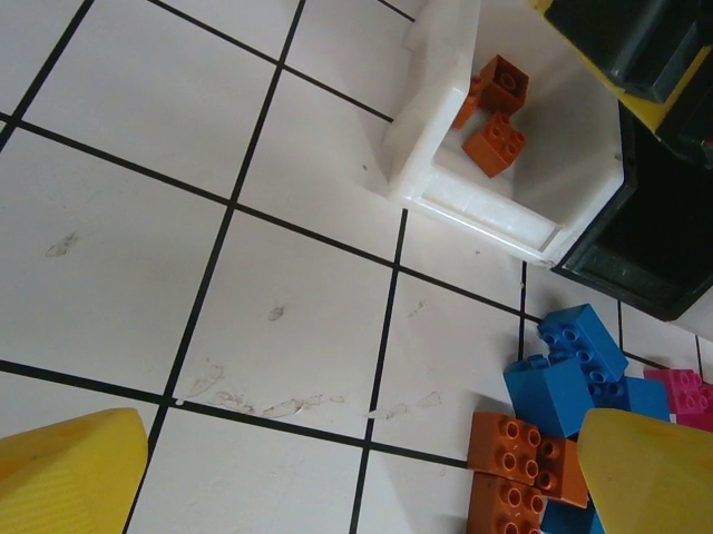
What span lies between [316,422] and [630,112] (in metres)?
0.265

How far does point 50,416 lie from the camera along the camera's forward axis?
171 millimetres

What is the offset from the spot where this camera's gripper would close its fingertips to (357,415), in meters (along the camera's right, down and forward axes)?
(0.000, 0.041, 0.132)

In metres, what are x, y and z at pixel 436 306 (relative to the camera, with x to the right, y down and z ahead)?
(0.049, 0.022, 0.267)

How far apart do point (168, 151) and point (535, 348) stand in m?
0.252

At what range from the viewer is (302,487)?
0.669 feet

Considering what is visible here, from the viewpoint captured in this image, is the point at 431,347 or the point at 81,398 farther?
the point at 431,347

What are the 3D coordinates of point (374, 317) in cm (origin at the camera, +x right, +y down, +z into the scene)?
(1.1, 2.7, 24.6)

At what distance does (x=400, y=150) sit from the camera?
0.260 metres

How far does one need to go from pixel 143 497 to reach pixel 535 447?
19.8 centimetres

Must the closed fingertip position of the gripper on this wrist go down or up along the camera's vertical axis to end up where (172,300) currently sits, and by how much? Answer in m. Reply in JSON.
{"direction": "up", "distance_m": 0.020}

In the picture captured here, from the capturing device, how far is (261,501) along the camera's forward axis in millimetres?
195

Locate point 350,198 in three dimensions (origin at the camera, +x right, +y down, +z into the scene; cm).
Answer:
(-0.2, -4.2, 26.1)

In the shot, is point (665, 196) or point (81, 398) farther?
point (665, 196)

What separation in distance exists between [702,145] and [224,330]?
8.26 inches

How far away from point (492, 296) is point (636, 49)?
0.572 ft

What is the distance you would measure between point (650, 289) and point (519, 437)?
5.93 inches

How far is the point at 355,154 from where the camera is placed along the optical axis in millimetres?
272

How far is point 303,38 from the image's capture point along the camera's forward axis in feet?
0.918

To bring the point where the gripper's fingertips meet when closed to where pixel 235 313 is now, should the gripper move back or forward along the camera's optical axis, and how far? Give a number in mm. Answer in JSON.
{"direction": "forward", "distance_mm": 120}

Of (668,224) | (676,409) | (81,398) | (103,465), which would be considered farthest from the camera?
(668,224)

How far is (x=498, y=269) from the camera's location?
29.7cm

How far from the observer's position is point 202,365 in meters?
0.200

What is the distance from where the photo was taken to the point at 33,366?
0.173 m

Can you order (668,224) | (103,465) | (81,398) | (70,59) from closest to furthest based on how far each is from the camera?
(103,465) < (81,398) < (70,59) < (668,224)

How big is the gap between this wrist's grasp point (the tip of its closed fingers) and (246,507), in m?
0.130

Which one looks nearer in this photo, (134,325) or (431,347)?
(134,325)
